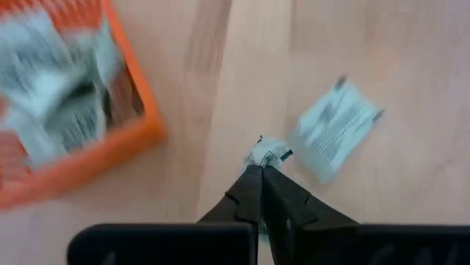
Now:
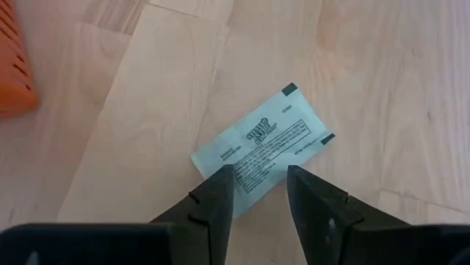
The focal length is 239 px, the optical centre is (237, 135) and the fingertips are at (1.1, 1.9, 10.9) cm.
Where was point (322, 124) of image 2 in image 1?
[372, 105]
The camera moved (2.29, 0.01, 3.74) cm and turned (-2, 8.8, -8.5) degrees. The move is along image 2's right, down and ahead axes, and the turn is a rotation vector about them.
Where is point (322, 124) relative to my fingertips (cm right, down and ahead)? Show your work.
Same point in image 1: (372, 105)
Lens distortion: too large to triangulate
Depth by eye: about 11.6 cm
Right of the camera = (x - centre x) * depth / focal length = (322 - 237) * 11.6 / 239 = 4.1 cm
Down from the camera = (y - centre y) * depth / focal length = (124 - 135) * 11.6 / 239 = -0.5 cm
From the fingertips = (right, down, depth) - fingertips = (4.1, -0.5, 11.6) - (1.1, 1.9, 10.9) = (3.0, -2.4, 0.7) cm
If I closed now, would that point be between the fingertips? no
